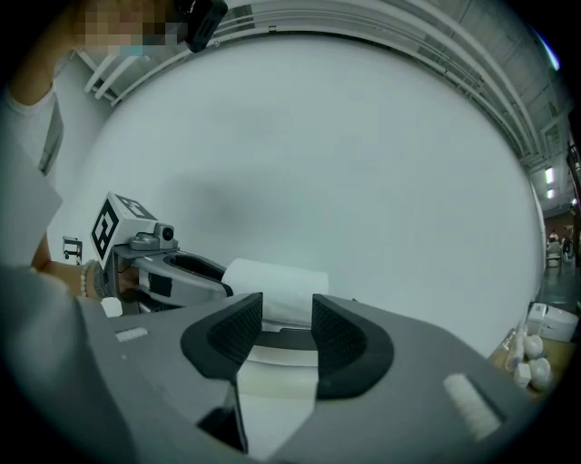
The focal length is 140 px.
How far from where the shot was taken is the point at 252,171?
22.4 centimetres

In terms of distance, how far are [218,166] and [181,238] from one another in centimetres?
15.5

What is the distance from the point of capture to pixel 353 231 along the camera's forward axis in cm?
19.3

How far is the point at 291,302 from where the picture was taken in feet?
0.38

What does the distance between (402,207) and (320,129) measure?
209 mm

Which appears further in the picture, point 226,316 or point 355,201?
point 355,201

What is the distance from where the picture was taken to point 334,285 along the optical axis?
0.598 ft

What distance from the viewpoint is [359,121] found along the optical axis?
22.6 centimetres

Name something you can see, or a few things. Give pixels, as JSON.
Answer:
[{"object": "roll", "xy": [273, 281]}]

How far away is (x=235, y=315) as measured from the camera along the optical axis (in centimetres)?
7.3

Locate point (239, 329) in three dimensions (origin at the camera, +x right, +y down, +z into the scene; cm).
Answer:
(-3.4, 6.7, 7.6)

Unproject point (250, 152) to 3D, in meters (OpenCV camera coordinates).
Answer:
(-0.076, -0.143, 0.231)

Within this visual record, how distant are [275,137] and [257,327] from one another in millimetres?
292

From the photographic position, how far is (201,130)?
257 mm

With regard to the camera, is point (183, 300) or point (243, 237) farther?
point (243, 237)

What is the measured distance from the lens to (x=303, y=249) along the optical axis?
0.20 metres

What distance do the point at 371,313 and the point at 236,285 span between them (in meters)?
0.11

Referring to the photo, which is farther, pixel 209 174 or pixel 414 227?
pixel 209 174
